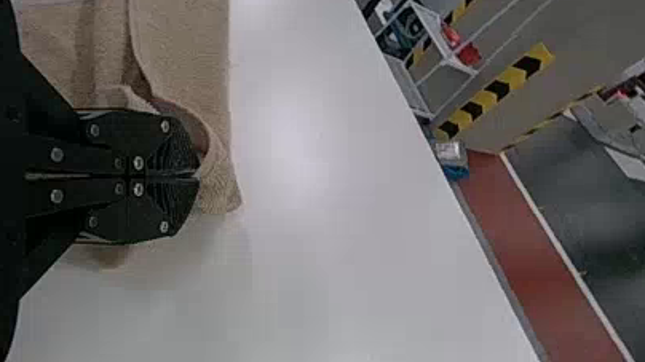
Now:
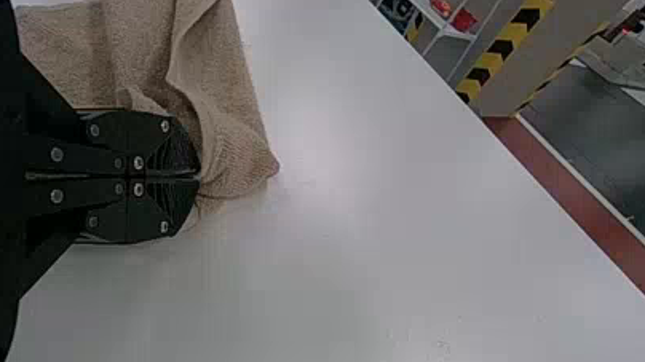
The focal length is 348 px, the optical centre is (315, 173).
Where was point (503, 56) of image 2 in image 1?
[498, 97]
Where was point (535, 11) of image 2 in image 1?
[536, 62]
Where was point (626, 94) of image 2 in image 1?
[606, 153]
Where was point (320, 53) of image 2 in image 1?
[303, 81]
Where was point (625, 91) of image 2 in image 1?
[606, 150]
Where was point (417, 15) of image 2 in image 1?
[426, 38]
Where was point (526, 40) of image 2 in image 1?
[522, 86]
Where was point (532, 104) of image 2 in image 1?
[517, 147]
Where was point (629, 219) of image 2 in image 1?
[582, 274]
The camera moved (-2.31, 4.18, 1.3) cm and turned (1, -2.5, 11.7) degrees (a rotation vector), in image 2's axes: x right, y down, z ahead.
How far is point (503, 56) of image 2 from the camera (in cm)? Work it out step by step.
In image 1: (498, 97)
Lens distortion: small
Without the rotation = (498, 97) rotated by (-1, 2.5, -11.7) degrees = (498, 64)
Shift in y = 64 - 56 = 8 px, too small to triangulate
Estimated depth ≈ 198.9 cm
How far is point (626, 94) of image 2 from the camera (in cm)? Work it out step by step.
In image 1: (606, 153)
Lens distortion: small
Without the rotation = (606, 153) rotated by (-1, 2.5, -11.7) degrees = (622, 96)
Shift in x = 622 - 626 = -4 px, too small to triangulate
Estimated depth ≈ 488.3 cm
